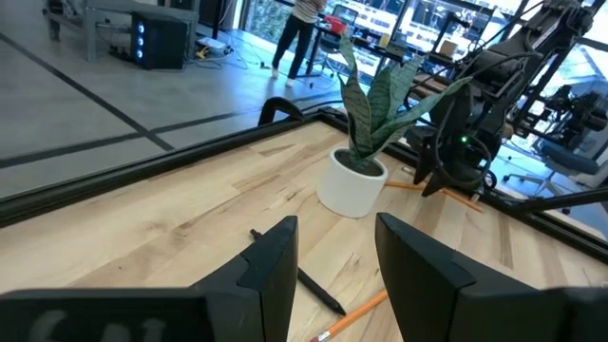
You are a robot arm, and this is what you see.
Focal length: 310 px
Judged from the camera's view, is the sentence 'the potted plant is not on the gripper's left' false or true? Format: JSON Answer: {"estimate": "true"}
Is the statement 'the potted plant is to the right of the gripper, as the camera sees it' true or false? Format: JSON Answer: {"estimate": "true"}
